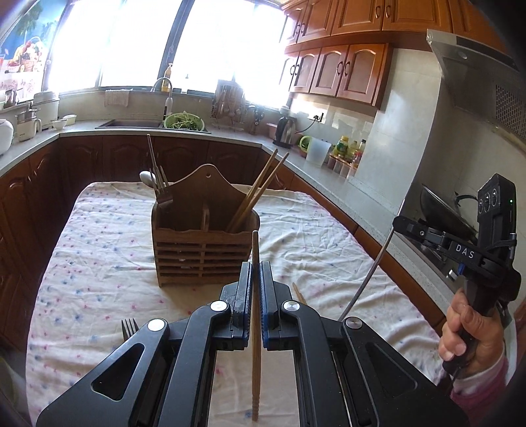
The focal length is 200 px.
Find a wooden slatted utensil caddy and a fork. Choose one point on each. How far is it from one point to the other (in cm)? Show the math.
Wooden slatted utensil caddy: at (194, 251), depth ≈ 27.6 cm
Fork: at (130, 328), depth ≈ 20.4 cm
Gap across the image ≈ 12.9 cm
Depth gap = 27.6 - 20.4 = 7.2 cm
Straight-line distance = √(gap across the image² + depth gap²) = √(12.9² + 7.2²) = 14.8 cm
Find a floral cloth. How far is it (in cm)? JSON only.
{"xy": [99, 279], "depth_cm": 25.3}
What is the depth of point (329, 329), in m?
0.07
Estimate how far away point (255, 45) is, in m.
1.48
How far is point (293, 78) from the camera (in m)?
1.41
